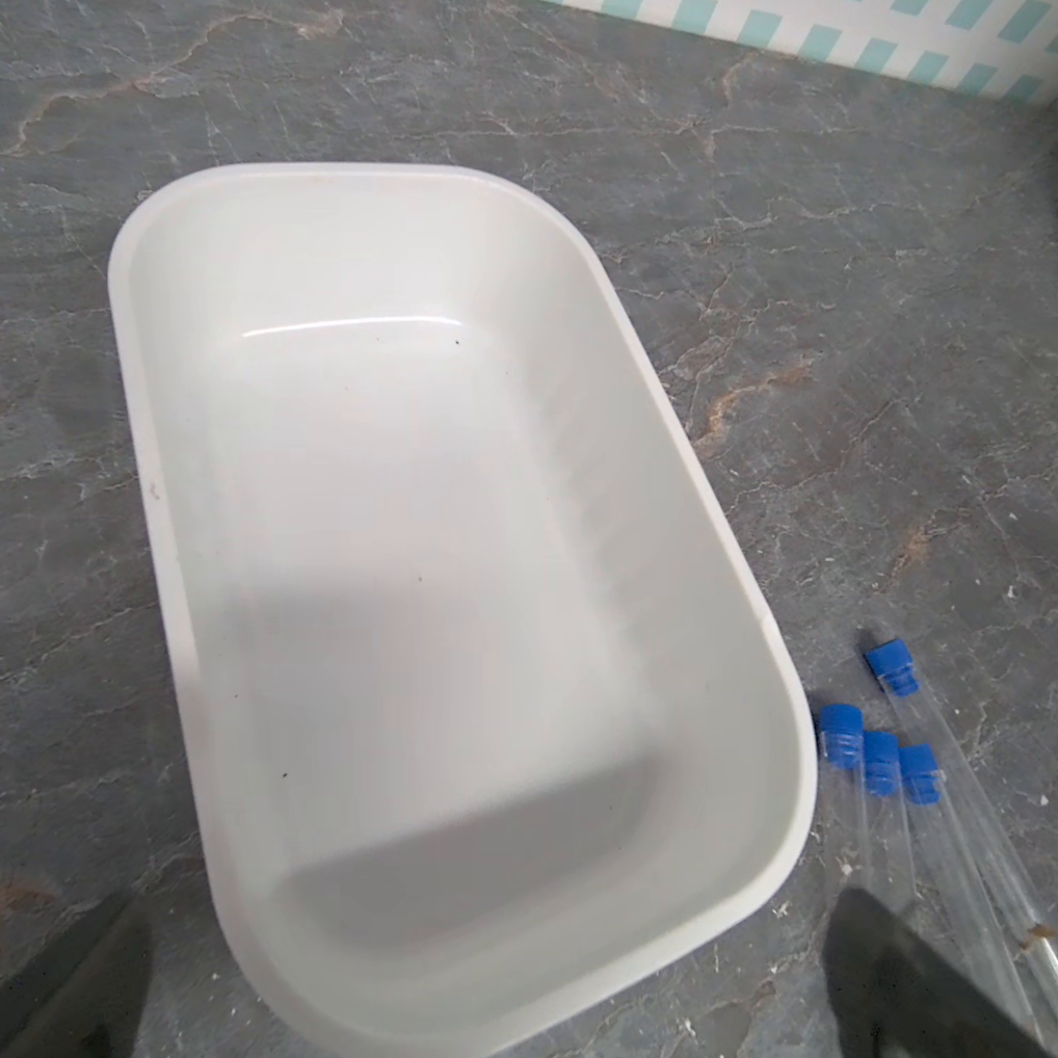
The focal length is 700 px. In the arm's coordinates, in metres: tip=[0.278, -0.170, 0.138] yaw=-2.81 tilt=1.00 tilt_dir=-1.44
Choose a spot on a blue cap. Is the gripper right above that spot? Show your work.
Blue cap: pixel (892, 665)
Spot straight below the gripper: (358, 938)
Error right in the image ≈ 0.211 m
Error up in the image ≈ 0.092 m
Image right, in the arm's axes = (cos(yaw), sin(yaw)) = (cos(-2.81), sin(-2.81)) = (-0.946, -0.326)
Image up, in the arm's axes = (-sin(yaw), cos(yaw)) = (0.326, -0.946)
Move = error right * image right + error up * image up = 0.211 * (-0.946, -0.326) + 0.092 * (0.326, -0.946) = (-0.170, -0.156) m
Goal = tip + move = (0.278, -0.170) + (-0.170, -0.156) = (0.108, -0.326) m
Length of the move = sqrt((-0.170)^2 + (-0.156)^2) = 0.231 m
Lined up (within 0.02 m)? 0.231 >= 0.02, so no
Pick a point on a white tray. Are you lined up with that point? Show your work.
White tray: pixel (497, 730)
Spot straight below the gripper: (358, 938)
Error right in the image ≈ 0.042 m
Error up in the image ≈ 0.058 m
Image right, in the arm's axes = (cos(yaw), sin(yaw)) = (cos(-2.81), sin(-2.81)) = (-0.946, -0.326)
Image up, in the arm's axes = (-sin(yaw), cos(yaw)) = (0.326, -0.946)
Move = error right * image right + error up * image up = 0.042 * (-0.946, -0.326) + 0.058 * (0.326, -0.946) = (-0.021, -0.069) m
Goal = tip + move = (0.278, -0.170) + (-0.021, -0.069) = (0.257, -0.239) m
Length of the move = sqrt((-0.021)^2 + (-0.069)^2) = 0.072 m
Lined up (within 0.02 m)? 0.072 >= 0.02, so no
